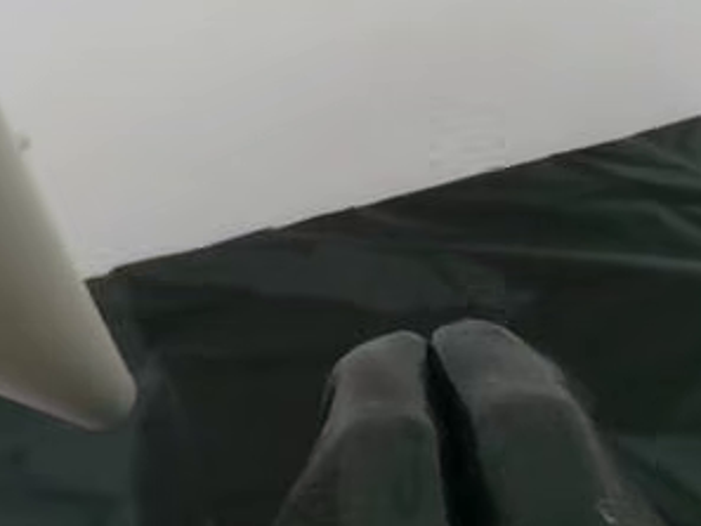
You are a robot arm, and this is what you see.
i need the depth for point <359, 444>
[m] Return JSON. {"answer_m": 0.071}
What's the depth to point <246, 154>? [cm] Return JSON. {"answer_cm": 55.1}
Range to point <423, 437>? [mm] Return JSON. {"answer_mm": 71}
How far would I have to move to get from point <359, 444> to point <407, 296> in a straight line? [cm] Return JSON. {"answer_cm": 43.1}
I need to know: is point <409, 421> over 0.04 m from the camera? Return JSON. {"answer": true}
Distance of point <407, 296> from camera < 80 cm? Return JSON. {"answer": true}
